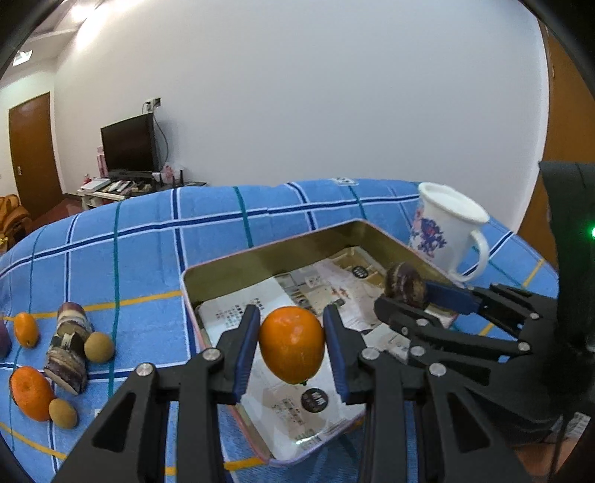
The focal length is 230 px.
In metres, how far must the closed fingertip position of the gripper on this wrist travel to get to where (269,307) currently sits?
0.07

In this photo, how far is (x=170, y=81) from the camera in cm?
105.3

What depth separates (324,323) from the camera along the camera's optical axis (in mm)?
107

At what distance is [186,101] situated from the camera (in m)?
1.12

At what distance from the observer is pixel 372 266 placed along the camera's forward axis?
24.9cm

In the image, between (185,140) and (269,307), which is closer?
(269,307)

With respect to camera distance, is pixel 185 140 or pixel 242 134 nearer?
pixel 242 134

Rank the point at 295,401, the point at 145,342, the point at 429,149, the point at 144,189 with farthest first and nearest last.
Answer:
the point at 144,189 > the point at 429,149 > the point at 145,342 > the point at 295,401

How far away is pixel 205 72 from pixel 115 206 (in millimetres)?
1333

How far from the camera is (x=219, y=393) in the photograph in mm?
61

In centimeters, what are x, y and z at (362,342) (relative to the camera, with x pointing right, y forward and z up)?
(2.9, 8.3, -3.5)

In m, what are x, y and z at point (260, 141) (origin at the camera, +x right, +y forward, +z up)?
(-0.169, 1.161, 0.635)

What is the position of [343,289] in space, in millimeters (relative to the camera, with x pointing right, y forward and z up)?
(52, 222, -36)

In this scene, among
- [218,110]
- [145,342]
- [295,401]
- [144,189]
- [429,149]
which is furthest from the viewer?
[144,189]

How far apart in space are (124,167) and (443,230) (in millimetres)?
2070

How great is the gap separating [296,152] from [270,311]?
1119mm

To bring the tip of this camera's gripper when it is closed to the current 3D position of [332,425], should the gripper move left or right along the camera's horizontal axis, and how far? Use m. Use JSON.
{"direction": "right", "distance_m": 0.027}

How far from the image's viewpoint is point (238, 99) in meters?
1.05

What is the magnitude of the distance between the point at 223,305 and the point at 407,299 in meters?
0.15

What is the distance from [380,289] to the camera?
222 millimetres

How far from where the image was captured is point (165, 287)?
20.4 cm

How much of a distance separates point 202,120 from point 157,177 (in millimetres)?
475

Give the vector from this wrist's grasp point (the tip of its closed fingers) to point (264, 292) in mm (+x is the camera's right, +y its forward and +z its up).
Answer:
(-25, 81, -1)

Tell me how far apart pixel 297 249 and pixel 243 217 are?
0.07 m

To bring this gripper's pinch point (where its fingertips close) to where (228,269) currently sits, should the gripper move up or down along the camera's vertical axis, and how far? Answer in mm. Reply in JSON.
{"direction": "up", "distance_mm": 22}

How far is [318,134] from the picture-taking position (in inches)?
41.25
